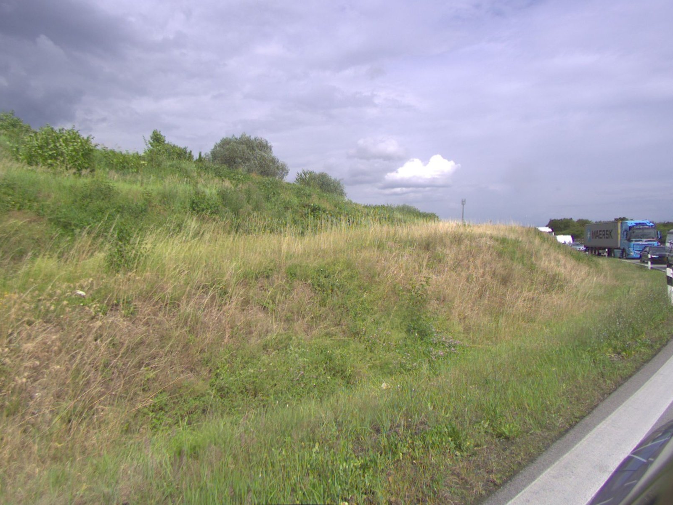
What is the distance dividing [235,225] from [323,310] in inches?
334

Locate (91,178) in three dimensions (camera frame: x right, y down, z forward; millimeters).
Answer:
(-8547, -2479, 13962)

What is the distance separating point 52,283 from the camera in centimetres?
559

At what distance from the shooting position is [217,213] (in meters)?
14.5

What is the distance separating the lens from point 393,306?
28.3 feet

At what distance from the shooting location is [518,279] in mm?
13640

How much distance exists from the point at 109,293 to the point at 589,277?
70.3 feet

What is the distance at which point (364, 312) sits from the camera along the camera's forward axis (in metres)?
7.67

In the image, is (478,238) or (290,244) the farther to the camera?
(478,238)

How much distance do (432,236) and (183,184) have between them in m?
10.4

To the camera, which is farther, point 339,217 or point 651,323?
point 339,217

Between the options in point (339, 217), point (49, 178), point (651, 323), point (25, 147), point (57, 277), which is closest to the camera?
point (57, 277)

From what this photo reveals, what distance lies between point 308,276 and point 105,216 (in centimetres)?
650

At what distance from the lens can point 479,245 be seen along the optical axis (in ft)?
52.5

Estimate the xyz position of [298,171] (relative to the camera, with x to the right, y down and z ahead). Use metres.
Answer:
(-6.38, -12.67, 67.88)

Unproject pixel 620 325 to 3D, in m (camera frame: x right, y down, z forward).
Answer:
(4.80, 1.19, 7.48)

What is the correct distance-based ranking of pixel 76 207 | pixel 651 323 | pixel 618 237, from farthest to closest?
1. pixel 618 237
2. pixel 76 207
3. pixel 651 323

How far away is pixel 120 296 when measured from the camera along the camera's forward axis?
17.7ft

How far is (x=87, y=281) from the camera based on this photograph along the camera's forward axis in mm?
5786

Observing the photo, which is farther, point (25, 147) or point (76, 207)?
point (25, 147)

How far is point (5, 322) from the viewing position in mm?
4130

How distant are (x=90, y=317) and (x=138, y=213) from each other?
768cm

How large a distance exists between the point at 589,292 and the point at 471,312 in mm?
8765
